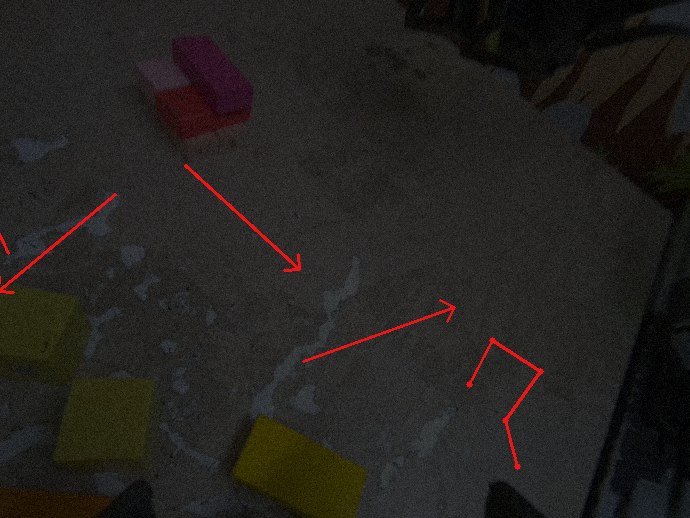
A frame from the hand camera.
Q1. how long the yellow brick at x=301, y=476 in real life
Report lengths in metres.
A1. That's around 0.058 metres.

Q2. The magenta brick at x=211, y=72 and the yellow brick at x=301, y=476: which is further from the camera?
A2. The magenta brick is the more distant one.

